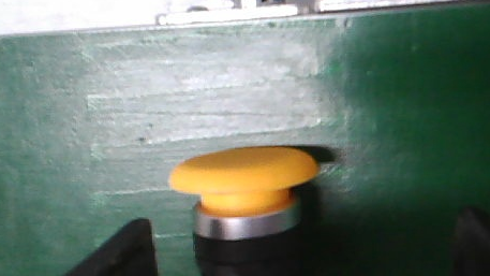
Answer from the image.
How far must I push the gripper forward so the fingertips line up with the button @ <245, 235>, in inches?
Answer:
About 0.8 inches, forward only.
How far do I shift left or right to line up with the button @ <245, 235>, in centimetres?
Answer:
From here, 1.8 centimetres left.
